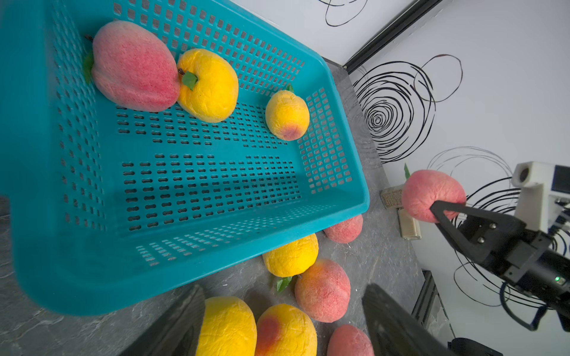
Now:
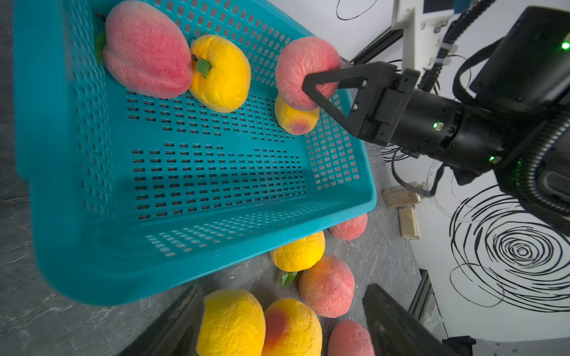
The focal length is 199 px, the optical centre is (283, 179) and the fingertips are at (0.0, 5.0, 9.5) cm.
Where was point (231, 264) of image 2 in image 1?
[215, 271]
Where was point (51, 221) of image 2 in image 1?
[31, 236]
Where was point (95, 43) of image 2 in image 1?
[83, 63]
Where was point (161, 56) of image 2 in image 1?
[146, 72]
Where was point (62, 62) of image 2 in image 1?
[44, 83]
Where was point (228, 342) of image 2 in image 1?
[216, 349]
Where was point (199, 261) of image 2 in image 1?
[184, 269]
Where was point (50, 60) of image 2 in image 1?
[31, 82]
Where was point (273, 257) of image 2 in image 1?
[266, 263]
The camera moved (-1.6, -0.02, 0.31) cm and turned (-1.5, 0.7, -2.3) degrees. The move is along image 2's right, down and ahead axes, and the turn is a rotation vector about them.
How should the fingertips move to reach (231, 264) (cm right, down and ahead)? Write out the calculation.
Same point in image 1: (215, 271)
Lens distortion: small
With the camera's turn undone = (215, 271) rotated by (1.5, -0.7, 2.3) degrees = (210, 262)
Shift in x = 210 - 231 = -21 px
Pixels from centre = 210 - 283 = -73 px
Depth = (focal length × move right - pixels from centre × move ahead) / shift = (199 × (-1.6) - (-73) × 0.31) / (-21) = (-318.4 - (-22.63)) / (-21) = -295.77 / (-21) = 14.1 cm
Right of the camera ≈ -3.6 cm
Down from the camera ≈ 5.5 cm
Offset = (right, down, depth) - fingertips = (-3.6, 5.5, 14.1) - (0.0, 5.0, 9.5) = (-3.6, 0.5, 4.6) cm
Would the fingertips close on that exact spot? no
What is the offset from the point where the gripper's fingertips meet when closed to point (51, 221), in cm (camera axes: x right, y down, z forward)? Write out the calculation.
Same point in image 1: (31, 236)
Lens distortion: small
With the camera's turn undone = (31, 236) rotated by (1.5, -0.7, 2.3) degrees = (24, 221)
Shift in x = 24 - 51 = -27 px
Pixels from centre = 24 - 283 = -259 px
Depth = (focal length × move right - pixels from centre × move ahead) / shift = (199 × (-1.6) - (-259) × 0.31) / (-27) = (-318.4 - (-80.29)) / (-27) = -238.11 / (-27) = 8.8 cm
Right of the camera ≈ -10.3 cm
Down from the camera ≈ 1.7 cm
Offset = (right, down, depth) - fingertips = (-10.3, 1.7, 8.8) - (0.0, 5.0, 9.5) = (-10.3, -3.3, -0.7) cm
Would the fingertips close on that exact spot? no
